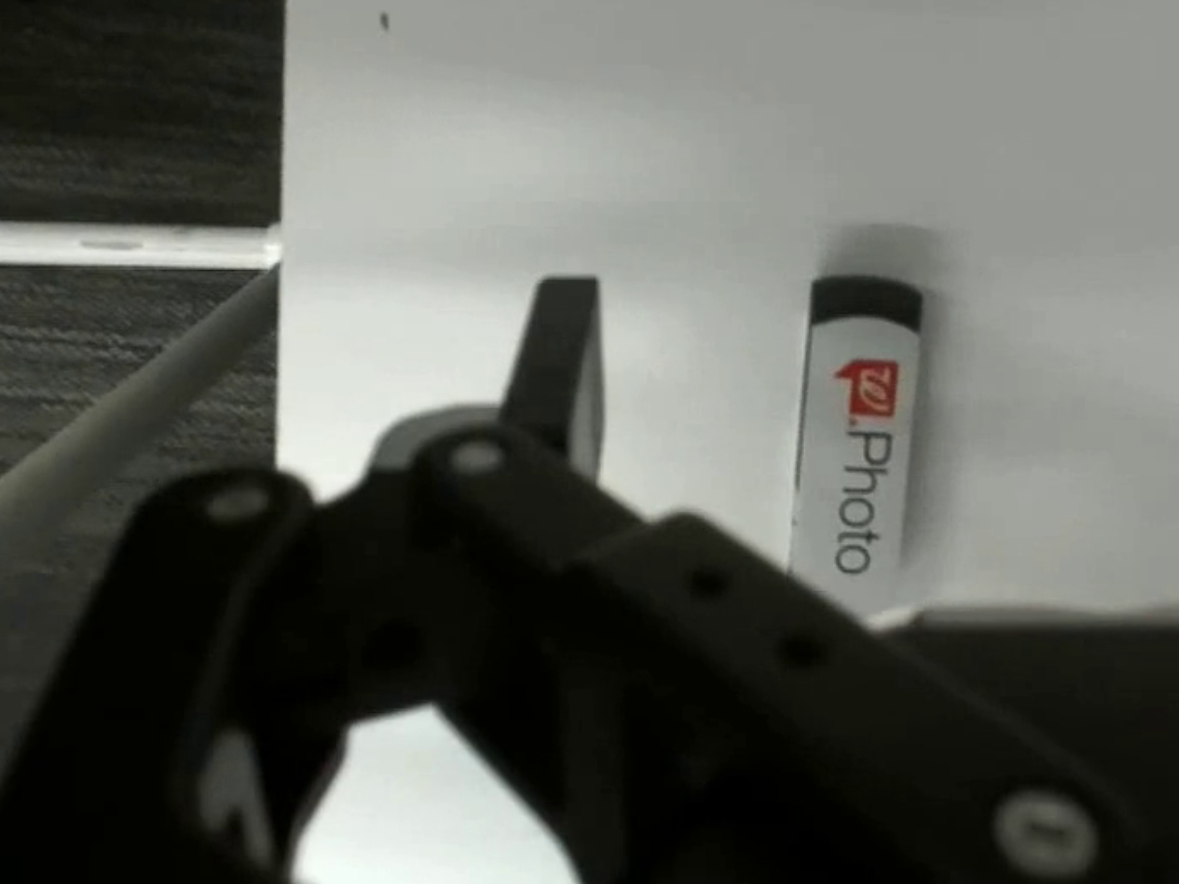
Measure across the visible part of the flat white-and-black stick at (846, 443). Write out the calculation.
Real span ≈ 1.9 cm
Edge pixels: (799, 440), (912, 449)
Span in the image = sqrt((912 - 799)^2 + (449 - 440)^2) = 113 px
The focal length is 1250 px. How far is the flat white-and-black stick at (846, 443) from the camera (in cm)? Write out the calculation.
Depth = focal length * real span / span in the image = 1250 * 1.9 / 113 = 21.0 cm
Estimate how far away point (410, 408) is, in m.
0.217
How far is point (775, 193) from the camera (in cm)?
20.8
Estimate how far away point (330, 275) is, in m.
0.214
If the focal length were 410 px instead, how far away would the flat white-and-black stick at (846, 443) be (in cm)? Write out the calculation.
Depth = focal length * real span / span in the image = 410 * 1.9 / 113 = 6.9 cm
